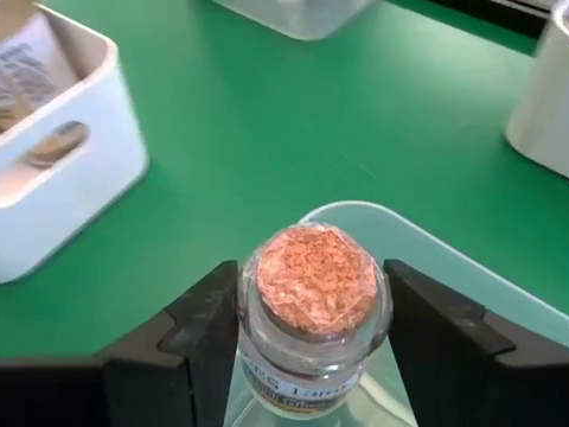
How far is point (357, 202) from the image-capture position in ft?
0.780

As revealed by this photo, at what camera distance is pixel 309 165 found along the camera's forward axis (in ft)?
0.860

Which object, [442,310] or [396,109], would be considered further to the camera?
[396,109]

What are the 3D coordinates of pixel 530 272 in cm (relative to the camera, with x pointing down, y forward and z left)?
(3.2, 20.8, -13.3)

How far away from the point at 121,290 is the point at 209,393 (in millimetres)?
178

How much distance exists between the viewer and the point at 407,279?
0.300ft

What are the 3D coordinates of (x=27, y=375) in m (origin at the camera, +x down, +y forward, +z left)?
(0.014, 0.033, 0.023)

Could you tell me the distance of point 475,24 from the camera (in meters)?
0.336

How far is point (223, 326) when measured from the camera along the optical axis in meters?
0.074

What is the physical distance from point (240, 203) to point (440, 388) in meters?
0.186

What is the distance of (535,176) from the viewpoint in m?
0.244

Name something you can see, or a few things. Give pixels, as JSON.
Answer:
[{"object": "small glass spice jar", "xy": [311, 311]}, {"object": "clear tub", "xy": [459, 282]}]

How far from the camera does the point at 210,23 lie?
0.377 m

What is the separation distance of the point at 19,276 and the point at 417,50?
1.114 ft

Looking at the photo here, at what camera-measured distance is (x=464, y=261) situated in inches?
8.47

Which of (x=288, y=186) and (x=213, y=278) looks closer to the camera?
(x=213, y=278)

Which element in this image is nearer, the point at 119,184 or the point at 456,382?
the point at 456,382

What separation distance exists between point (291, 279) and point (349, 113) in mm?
226
